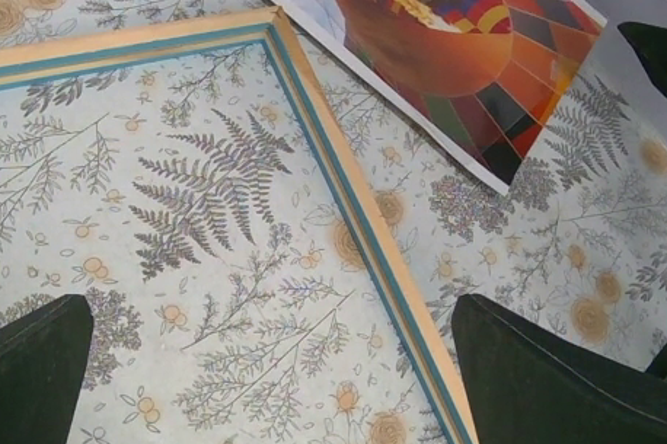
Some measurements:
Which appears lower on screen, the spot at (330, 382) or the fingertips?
In the frame, the spot at (330, 382) appears lower than the fingertips.
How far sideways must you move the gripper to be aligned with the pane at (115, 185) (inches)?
4.5 inches left, roughly.
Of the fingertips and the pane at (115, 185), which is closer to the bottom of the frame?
The fingertips are nearer the bottom of the frame than the pane at (115, 185).
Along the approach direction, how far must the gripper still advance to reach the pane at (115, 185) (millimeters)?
215 millimeters along the approach axis.
